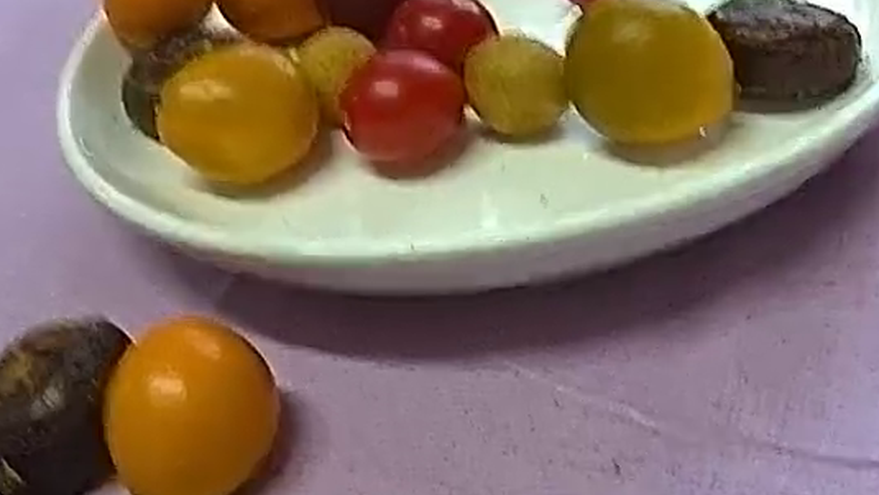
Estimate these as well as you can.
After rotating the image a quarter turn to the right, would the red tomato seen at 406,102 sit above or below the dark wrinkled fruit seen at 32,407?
below
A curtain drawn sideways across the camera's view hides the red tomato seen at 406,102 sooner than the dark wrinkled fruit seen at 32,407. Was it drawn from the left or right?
right
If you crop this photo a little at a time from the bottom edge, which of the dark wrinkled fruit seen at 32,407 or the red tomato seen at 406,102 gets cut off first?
the dark wrinkled fruit
